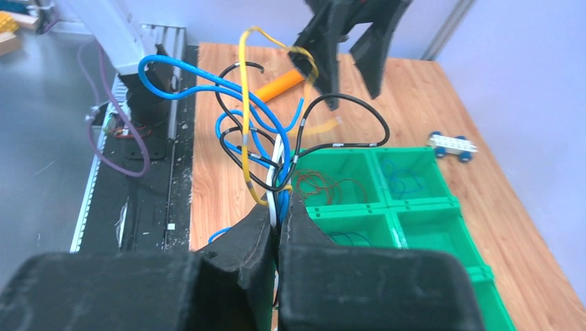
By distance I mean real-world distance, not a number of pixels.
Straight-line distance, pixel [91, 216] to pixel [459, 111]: 86 cm.
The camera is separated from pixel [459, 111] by 79 cm.
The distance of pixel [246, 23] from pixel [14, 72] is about 50 cm.
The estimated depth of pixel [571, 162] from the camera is 56 cm.
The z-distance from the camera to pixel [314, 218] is 45 cm.
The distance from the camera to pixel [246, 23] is 76 cm.
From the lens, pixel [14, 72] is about 59 cm away.
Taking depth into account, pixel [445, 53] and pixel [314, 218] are 74 cm apart.
